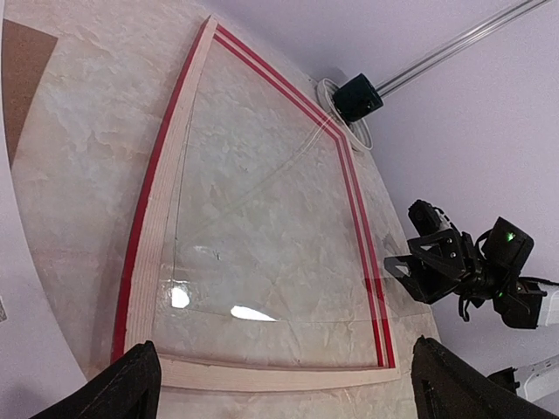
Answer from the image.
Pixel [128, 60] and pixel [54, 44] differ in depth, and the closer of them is pixel [54, 44].
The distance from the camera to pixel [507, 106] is 581 mm.
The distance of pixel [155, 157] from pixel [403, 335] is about 427 mm.
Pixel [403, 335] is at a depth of 429 mm.
